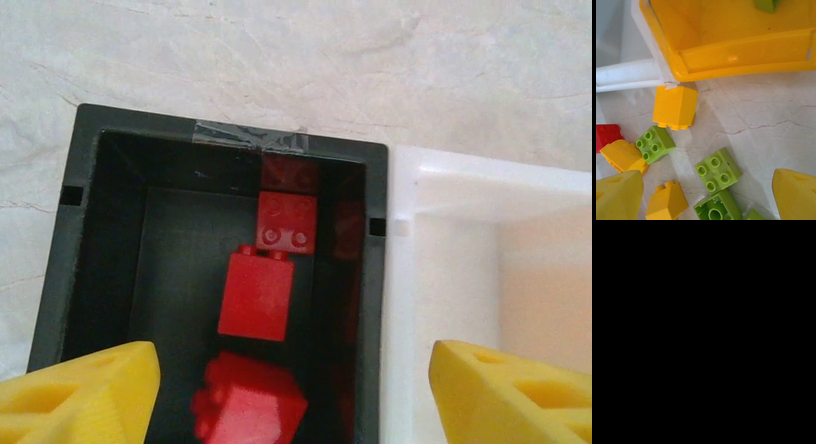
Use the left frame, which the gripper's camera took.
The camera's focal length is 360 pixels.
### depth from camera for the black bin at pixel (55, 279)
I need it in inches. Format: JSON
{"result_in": 4.8}

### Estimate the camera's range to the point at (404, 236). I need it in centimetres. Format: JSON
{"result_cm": 14.2}

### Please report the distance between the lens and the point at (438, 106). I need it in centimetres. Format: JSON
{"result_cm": 24.2}

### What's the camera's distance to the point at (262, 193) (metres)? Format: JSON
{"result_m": 0.194}

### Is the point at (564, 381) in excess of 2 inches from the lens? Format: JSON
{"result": true}

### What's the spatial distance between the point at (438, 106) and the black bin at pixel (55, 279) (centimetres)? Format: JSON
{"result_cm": 23.6}

